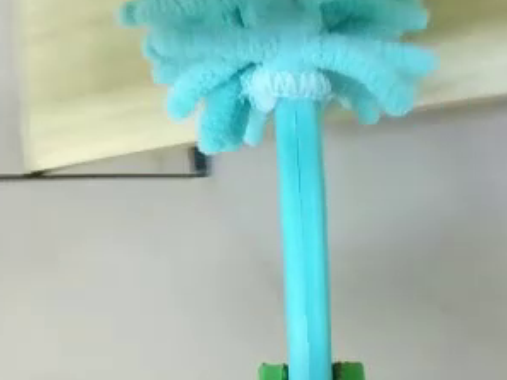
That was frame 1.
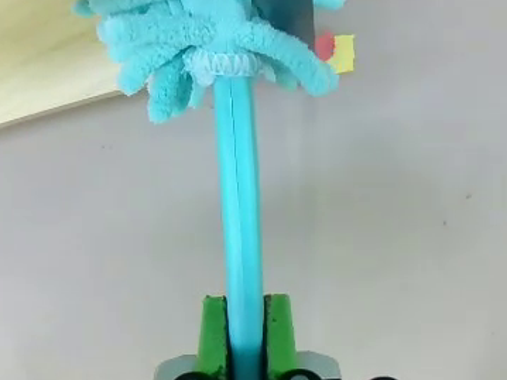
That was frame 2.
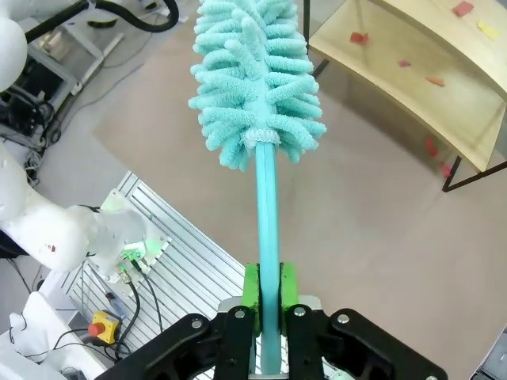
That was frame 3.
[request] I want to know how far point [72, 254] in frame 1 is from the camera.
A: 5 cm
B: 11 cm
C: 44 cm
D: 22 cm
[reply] C
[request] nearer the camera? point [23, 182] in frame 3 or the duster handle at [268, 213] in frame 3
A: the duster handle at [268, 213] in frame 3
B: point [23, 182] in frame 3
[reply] A
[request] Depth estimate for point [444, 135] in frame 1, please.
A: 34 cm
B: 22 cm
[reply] A
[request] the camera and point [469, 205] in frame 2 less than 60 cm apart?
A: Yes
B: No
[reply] A
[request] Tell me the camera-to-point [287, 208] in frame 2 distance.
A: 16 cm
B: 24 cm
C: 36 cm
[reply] C
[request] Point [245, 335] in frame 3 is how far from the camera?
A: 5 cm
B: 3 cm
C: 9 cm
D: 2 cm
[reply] C
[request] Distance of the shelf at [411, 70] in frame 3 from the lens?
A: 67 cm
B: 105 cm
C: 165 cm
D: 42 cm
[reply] D
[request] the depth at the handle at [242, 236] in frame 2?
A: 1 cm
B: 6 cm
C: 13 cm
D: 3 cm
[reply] C
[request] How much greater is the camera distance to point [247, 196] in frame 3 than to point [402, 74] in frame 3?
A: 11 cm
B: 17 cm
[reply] B
